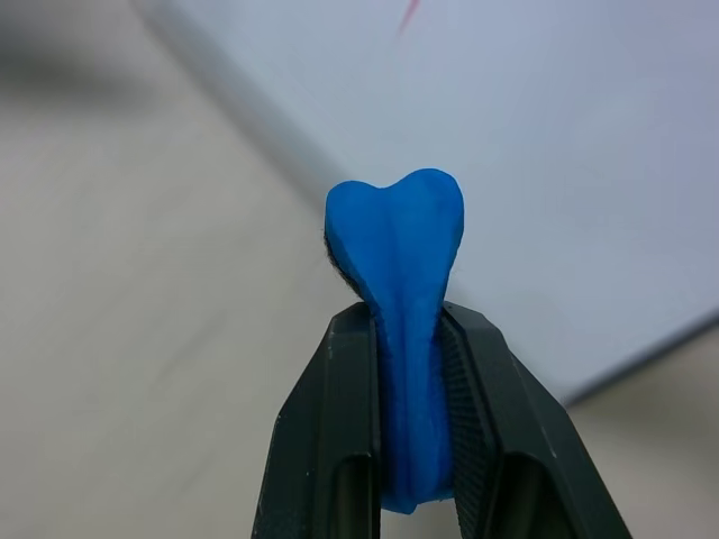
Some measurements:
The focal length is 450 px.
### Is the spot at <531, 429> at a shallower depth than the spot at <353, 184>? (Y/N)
Y

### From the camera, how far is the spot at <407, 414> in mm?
It's roughly 75 millimetres from the lens.

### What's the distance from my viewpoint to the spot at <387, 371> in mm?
Its depth is about 79 millimetres.

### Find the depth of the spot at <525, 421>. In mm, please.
Maybe 63 millimetres.

